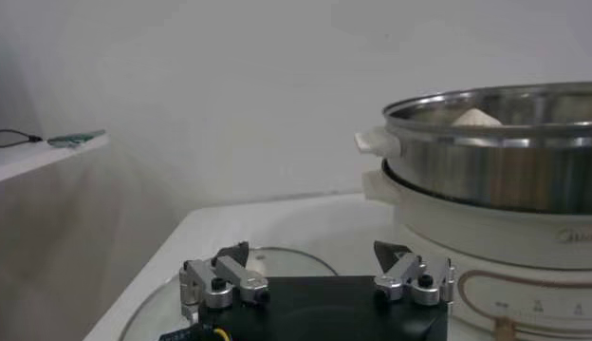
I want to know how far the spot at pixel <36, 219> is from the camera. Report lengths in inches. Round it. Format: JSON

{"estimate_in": 31}

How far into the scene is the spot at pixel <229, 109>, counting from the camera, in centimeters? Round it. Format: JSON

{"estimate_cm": 68}

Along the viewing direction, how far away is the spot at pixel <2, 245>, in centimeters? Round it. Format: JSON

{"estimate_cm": 81}

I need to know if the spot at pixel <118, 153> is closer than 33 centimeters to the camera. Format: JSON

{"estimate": false}

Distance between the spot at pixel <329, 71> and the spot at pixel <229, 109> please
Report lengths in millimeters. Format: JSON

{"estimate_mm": 229}

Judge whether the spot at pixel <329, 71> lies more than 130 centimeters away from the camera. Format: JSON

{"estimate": false}

